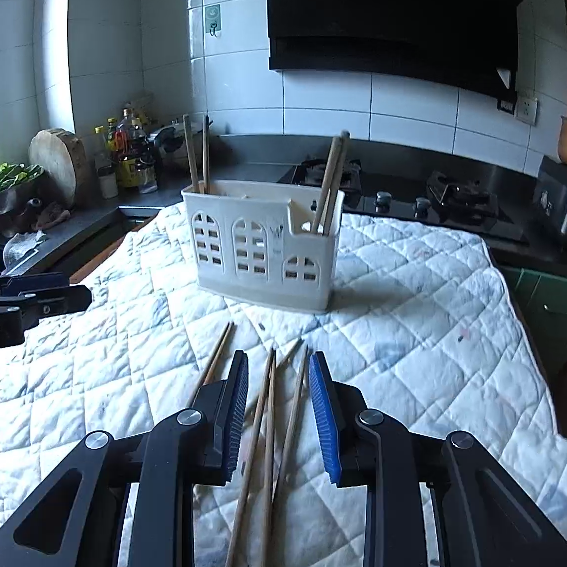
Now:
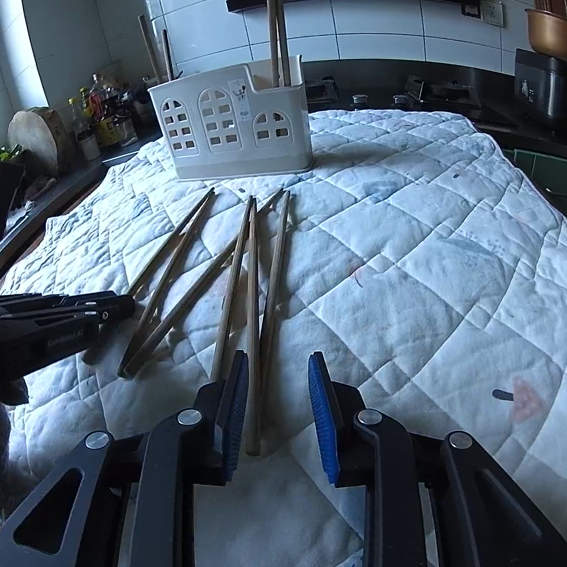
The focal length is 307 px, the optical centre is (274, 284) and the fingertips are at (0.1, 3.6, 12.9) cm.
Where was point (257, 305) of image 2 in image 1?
[271, 473]
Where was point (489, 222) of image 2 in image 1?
[476, 404]
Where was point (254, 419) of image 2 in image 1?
[264, 561]
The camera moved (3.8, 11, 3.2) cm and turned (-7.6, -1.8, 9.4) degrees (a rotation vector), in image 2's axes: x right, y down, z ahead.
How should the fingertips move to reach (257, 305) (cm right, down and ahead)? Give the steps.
In image 1: (271, 473)
Lens distortion: too large to triangulate
Estimated depth ≈ 19.8 cm
Right of the camera = (x - centre x) × depth / focal length = (257 - 274) × 19.8 / 307 = -1.1 cm
Down from the camera = (y - centre y) × depth / focal length = (305 - 284) × 19.8 / 307 = 1.4 cm
Offset = (right, down, depth) - fingertips = (-1.1, 1.4, 19.8) - (0.1, 3.6, 12.9) = (-1.2, -2.2, 6.9) cm
Would closing now pinch that exact spot? no
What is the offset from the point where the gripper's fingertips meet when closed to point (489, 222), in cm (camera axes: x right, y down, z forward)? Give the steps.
In image 1: (476, 404)
Lens distortion: too large to triangulate
Estimated depth ≈ 22.5 cm
Right of the camera ≈ 19.6 cm
Down from the camera ≈ -5.7 cm
Offset = (right, down, depth) - fingertips = (19.6, -5.7, 22.5) - (0.1, 3.6, 12.9) = (19.5, -9.3, 9.6) cm
Would closing now pinch that exact spot? no
